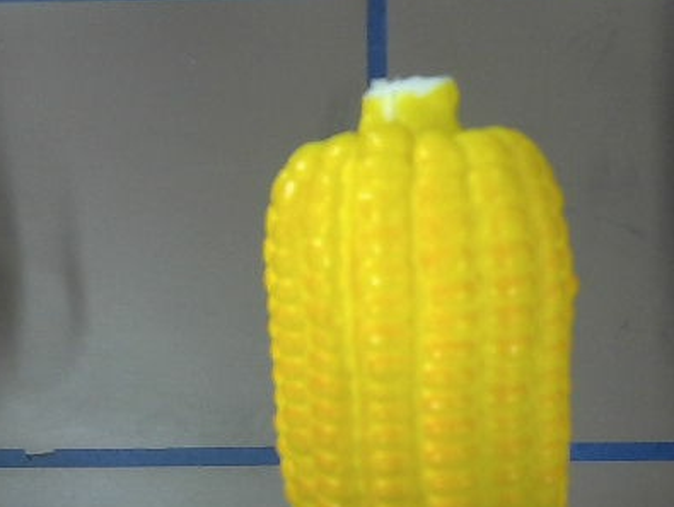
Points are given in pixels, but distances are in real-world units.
The segment joining point (82, 393) and point (442, 270) has a length of three hundred thirty-seven millimetres.
The distance from the camera to point (58, 367) is four hundred thirteen millimetres.
Going straight from point (162, 311) to point (470, 482) covers three hundred ten millimetres.
The distance between the lens and point (632, 441) is four hundred millimetres.
Point (470, 482) has a depth from the camera of one hundred twenty millimetres.
The straight-line distance between point (58, 367) and point (366, 248) is three hundred thirty-four millimetres.
Comparing point (442, 270) and point (82, 393), the smaller distance from the camera belongs to point (442, 270).
